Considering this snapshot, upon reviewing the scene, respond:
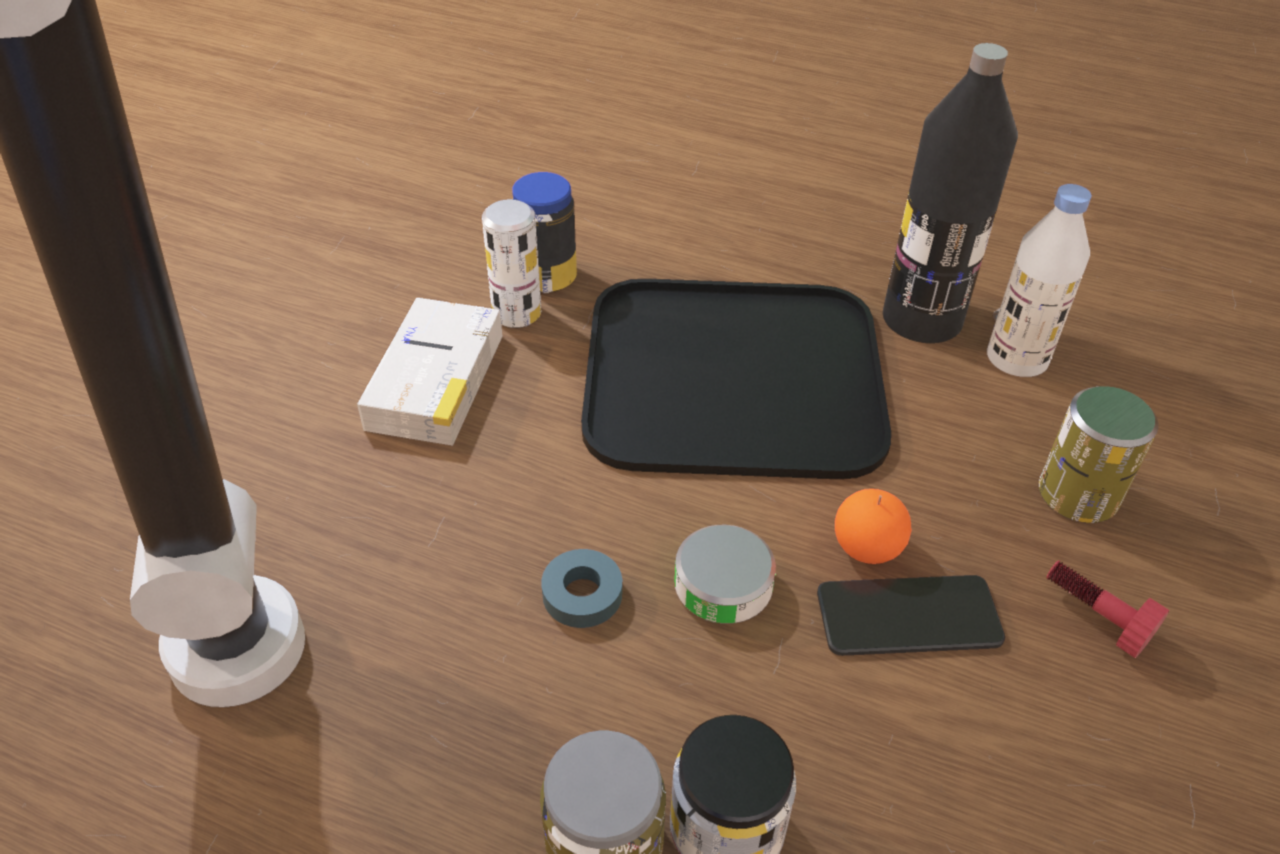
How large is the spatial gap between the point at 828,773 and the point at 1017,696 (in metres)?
0.17

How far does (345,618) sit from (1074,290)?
749mm

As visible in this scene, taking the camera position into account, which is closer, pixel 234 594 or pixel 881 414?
pixel 234 594

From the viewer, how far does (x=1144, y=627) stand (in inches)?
34.88

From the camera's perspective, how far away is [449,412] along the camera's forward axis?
1051mm

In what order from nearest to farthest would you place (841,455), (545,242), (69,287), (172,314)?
(69,287) < (172,314) < (841,455) < (545,242)

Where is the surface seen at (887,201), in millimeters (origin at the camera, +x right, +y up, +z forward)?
(307, 279, 1369)

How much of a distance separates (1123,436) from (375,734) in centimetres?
66.3

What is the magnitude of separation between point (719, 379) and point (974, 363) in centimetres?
27.2

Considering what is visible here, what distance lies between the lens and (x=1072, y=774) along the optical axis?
0.84m

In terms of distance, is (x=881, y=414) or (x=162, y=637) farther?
(x=881, y=414)

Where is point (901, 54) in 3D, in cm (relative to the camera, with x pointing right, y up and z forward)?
(38.6, 55.0, 163.3)

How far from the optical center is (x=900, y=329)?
1188 millimetres

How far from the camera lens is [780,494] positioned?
1.03m

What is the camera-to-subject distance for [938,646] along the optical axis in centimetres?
91.2

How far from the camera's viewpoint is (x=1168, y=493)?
3.416 ft

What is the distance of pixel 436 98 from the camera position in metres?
1.53
